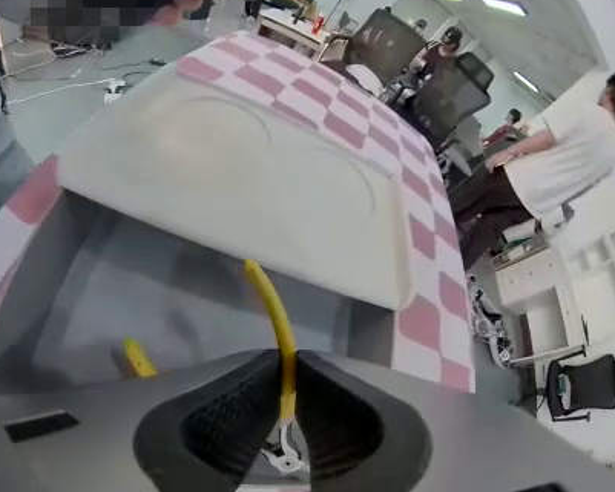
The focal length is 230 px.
Q1. Kindly provide the distance between pixel column 324, row 187 and pixel column 341, row 253. Measure in cm. Just the number.
A1. 5.6

Q2. From the camera, how far is pixel column 160, row 216? Measure in cm. Just the number.
A2. 11.4

Q3. How do pixel column 253, row 154 and pixel column 341, row 59 compare, which is closer to the camera?
A3. pixel column 253, row 154

